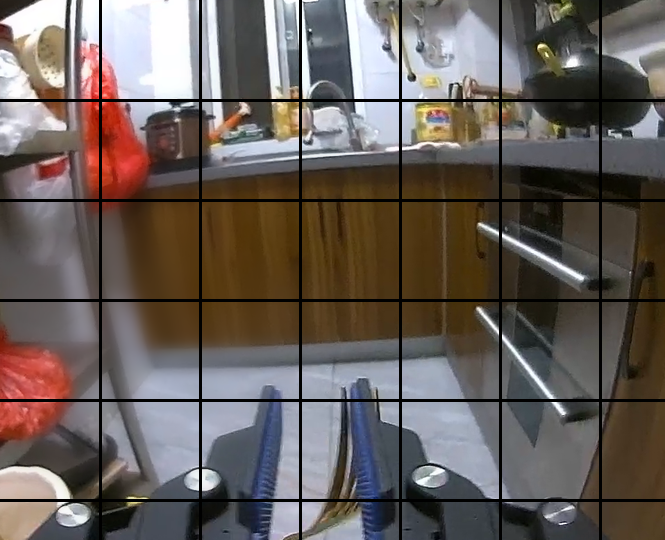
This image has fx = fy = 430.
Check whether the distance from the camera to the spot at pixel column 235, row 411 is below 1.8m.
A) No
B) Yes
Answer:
B
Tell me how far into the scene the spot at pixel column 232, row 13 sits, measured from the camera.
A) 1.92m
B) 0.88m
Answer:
A
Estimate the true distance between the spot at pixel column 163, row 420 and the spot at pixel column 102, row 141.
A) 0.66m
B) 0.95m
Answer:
B
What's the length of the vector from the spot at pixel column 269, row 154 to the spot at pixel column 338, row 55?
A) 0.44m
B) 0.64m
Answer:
B
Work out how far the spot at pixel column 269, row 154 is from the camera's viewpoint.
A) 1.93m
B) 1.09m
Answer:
A
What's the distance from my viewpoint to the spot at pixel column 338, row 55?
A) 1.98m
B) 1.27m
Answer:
A
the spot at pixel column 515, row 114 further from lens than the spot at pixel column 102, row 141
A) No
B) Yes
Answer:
B
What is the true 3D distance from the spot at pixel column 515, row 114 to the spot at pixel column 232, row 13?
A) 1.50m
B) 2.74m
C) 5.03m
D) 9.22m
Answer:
A
